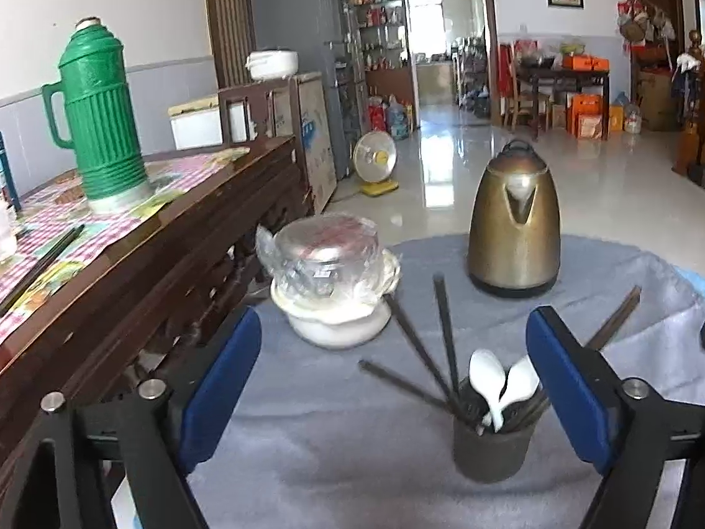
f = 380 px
- Should a person facing the camera turn left to look at the brass kettle?
1. yes 2. no
- 1
- Which side of the frame, right or left, holds the brass kettle?
1. left 2. right
- 2
